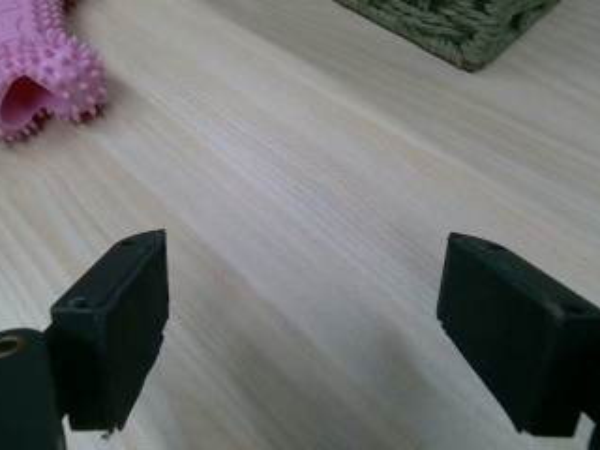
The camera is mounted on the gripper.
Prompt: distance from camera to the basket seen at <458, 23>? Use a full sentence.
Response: The estimated depth of the basket seen at <458, 23> from the camera is 16.7 centimetres.

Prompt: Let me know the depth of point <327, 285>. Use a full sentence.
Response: Point <327, 285> is at a depth of 13.2 centimetres.

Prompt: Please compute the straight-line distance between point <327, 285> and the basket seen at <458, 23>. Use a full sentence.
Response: The vector from point <327, 285> to the basket seen at <458, 23> has a length of 11.8 centimetres.

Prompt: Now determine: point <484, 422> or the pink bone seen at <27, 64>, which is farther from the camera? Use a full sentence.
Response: When point <484, 422> and the pink bone seen at <27, 64> are compared by camera distance, the farther is the pink bone seen at <27, 64>.

